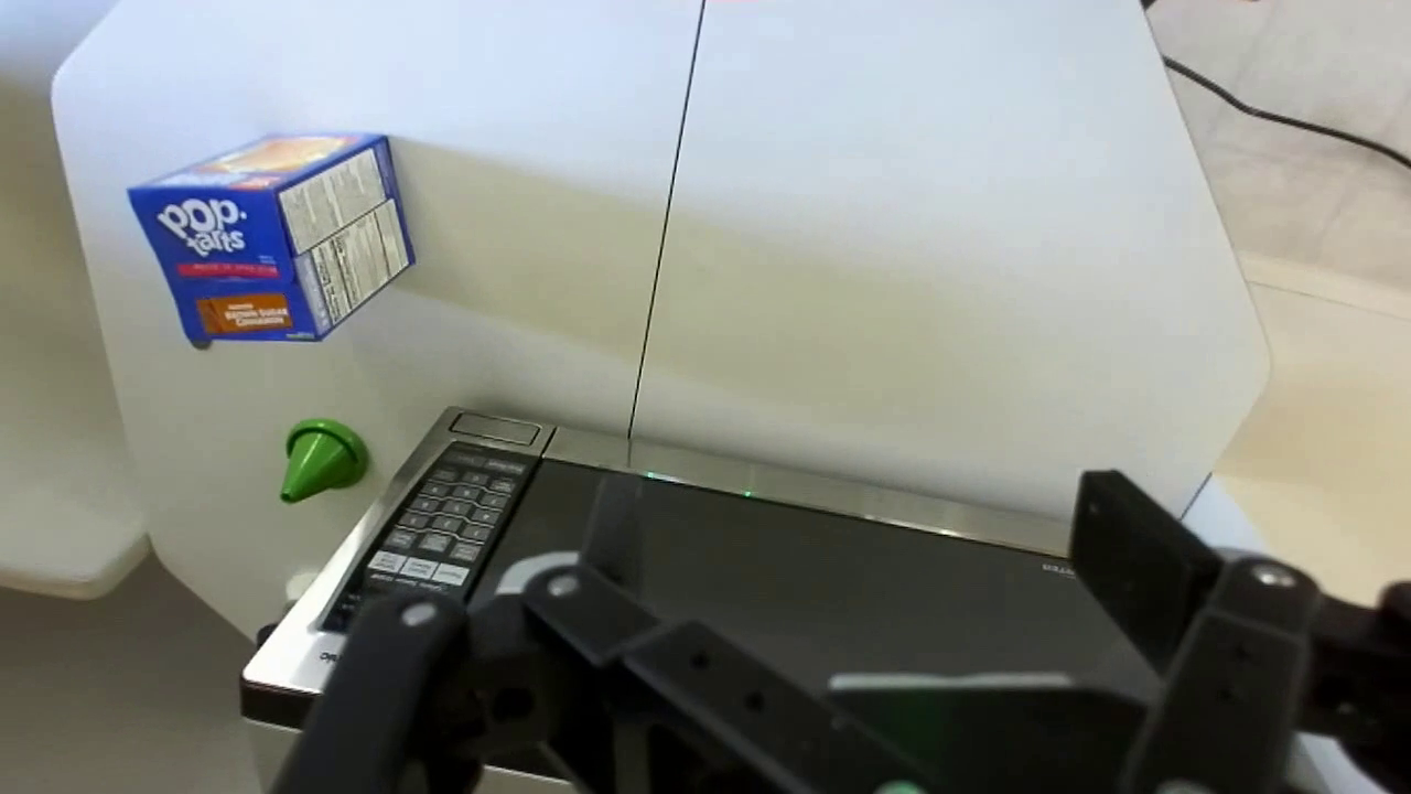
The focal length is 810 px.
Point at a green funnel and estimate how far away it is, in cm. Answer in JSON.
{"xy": [320, 458], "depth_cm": 71.6}
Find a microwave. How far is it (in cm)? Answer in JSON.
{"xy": [463, 496], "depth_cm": 57.4}
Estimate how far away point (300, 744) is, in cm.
8.6
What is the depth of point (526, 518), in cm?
56.6
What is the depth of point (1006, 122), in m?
0.519
